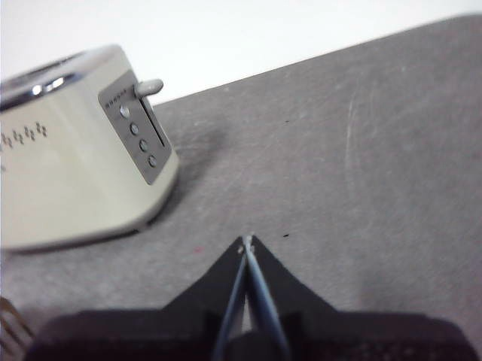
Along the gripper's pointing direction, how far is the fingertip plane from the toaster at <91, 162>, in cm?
about 21.2 cm
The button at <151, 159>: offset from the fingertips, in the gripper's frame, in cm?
left: 10.9 cm, down: 4.7 cm, forward: 26.6 cm
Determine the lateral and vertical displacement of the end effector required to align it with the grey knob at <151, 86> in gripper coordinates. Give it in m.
left: 0.105 m, up: 0.032 m
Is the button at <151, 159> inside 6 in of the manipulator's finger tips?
no
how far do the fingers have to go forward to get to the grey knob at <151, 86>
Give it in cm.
about 28.0 cm
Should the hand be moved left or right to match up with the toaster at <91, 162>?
left
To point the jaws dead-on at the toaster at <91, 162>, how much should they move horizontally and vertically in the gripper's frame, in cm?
left: 15.2 cm, down: 3.2 cm
